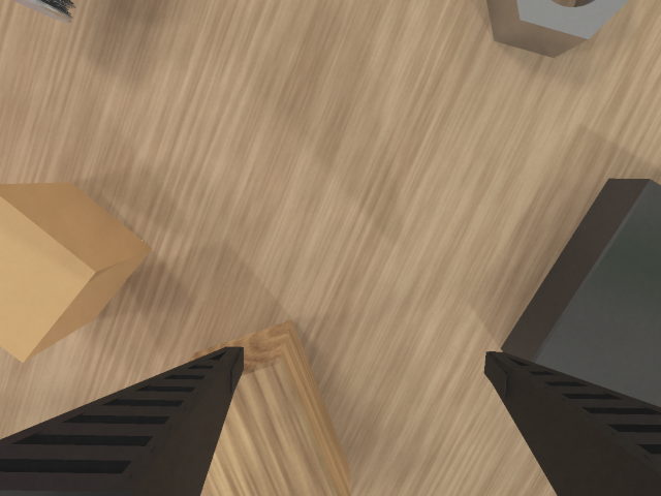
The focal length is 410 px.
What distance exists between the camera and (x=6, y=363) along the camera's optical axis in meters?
0.166

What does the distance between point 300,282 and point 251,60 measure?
0.274ft

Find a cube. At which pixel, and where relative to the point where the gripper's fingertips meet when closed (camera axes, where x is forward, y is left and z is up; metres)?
(57, 264), offset (-0.005, 0.091, 0.030)

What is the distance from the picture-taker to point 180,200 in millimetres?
154

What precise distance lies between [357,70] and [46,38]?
0.364 ft

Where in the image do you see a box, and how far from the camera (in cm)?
(603, 297), 13.8 cm

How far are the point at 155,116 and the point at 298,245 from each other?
0.071 m

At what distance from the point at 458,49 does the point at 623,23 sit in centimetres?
5.8

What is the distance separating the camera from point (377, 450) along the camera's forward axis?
173 mm

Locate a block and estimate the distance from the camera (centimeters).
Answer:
(276, 425), 13.1 centimeters

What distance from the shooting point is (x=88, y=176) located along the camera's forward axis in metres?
0.153

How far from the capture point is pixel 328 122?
0.149 m

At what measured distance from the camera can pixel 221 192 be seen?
0.154 m

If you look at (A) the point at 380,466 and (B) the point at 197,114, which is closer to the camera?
(B) the point at 197,114

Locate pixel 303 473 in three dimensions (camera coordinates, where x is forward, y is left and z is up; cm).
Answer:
(13.4, 0.9, -7.5)

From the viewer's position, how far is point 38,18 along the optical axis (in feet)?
0.470

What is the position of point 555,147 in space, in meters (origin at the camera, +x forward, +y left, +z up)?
(0.150, -0.083, 0.037)

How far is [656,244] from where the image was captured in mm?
135
